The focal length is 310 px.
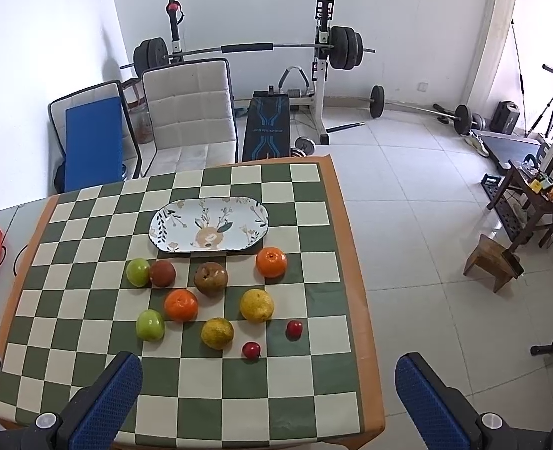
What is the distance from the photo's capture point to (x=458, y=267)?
4.834ft

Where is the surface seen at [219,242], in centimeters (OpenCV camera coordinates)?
(-12.3, 3.7, 66.0)

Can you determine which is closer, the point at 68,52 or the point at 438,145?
the point at 68,52

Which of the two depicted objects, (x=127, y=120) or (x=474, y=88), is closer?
(x=127, y=120)

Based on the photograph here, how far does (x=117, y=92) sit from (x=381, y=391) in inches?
56.94

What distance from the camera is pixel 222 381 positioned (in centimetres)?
47.6

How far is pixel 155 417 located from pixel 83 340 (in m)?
0.23

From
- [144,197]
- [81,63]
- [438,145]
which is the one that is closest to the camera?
[144,197]

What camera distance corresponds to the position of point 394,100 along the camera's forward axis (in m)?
2.52

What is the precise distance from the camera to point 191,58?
76.57 inches

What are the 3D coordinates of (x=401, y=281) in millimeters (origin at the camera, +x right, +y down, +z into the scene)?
(620, 264, 1420)

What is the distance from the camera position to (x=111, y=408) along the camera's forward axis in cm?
7.8

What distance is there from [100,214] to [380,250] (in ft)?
4.27

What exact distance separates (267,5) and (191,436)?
2408 millimetres

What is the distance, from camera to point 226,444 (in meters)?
0.40

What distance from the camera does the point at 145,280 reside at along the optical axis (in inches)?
22.82

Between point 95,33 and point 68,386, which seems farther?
point 95,33

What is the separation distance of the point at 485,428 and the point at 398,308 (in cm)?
140.5

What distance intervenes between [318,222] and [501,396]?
4.189ft

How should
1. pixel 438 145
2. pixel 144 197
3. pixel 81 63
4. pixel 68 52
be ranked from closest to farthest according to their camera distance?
pixel 144 197
pixel 68 52
pixel 81 63
pixel 438 145

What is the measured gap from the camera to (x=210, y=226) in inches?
27.26

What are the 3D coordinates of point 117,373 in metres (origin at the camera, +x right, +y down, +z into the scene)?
(-0.055, 0.049, 0.087)

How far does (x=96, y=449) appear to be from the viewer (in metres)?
0.06
